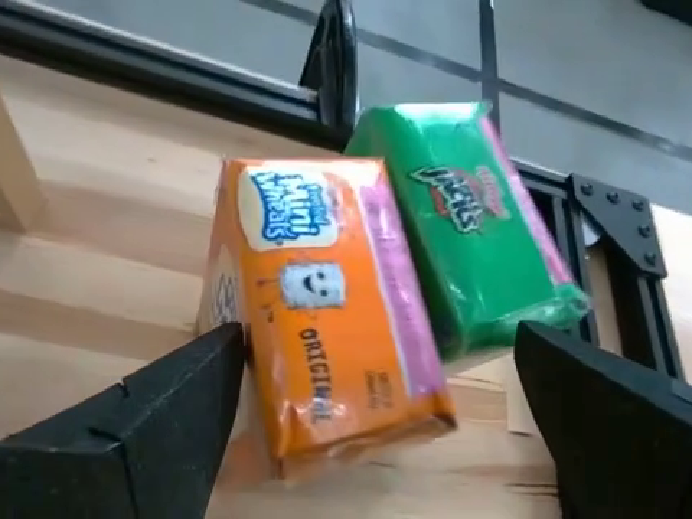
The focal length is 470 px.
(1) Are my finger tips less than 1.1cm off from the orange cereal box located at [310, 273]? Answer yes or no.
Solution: no
